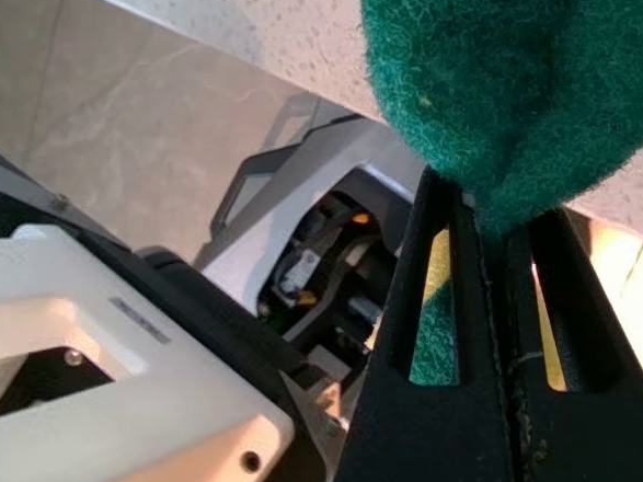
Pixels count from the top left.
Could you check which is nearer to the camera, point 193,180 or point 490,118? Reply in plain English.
point 490,118
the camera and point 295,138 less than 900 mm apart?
No
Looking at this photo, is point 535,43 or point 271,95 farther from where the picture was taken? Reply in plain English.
Point 271,95 is deeper.
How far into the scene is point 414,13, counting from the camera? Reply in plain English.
I'd estimate 95 mm.
